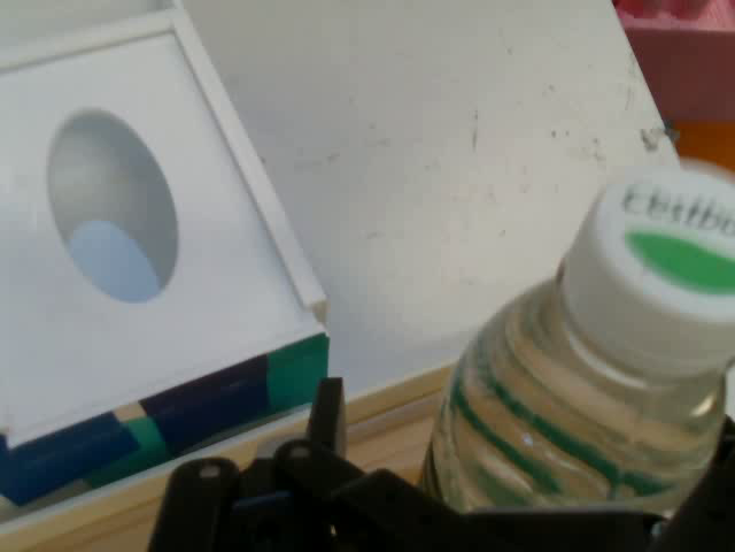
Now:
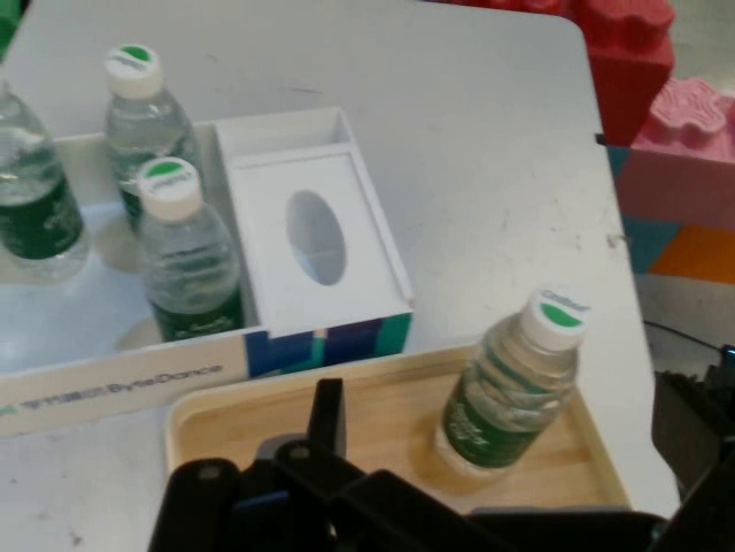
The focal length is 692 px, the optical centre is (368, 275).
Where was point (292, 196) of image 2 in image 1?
[62, 122]
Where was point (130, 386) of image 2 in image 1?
out of view
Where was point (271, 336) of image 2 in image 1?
[14, 441]
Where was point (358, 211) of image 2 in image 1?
[198, 137]
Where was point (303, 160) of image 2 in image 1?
[81, 52]
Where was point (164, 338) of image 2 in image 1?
out of view
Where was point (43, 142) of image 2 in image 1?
out of view
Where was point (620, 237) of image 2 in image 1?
[661, 131]
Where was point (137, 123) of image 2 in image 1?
out of view
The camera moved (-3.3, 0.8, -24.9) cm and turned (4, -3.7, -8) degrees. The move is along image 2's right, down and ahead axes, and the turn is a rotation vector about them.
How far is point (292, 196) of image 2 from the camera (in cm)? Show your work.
Match in image 1: (62, 122)
Lens distortion: small
Corrected for the turn = (62, 122) rotated by (-4, 3.7, 8) degrees = (138, 139)
Shift in x = 138 - 292 = -154 px
Pixels from centre = 138 - 368 = -230 px
Depth = (focal length × move right - pixels from centre × move ahead) / shift = (692 × (-3.3) - (-230) × (-24.9)) / (-154) = (-2283.6 - 5727) / (-154) = -8010.6 / (-154) = 52.0 cm
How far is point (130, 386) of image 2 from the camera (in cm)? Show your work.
Match in image 1: out of view, so can't triangulate
Depth by eye ≈ 46.1 cm
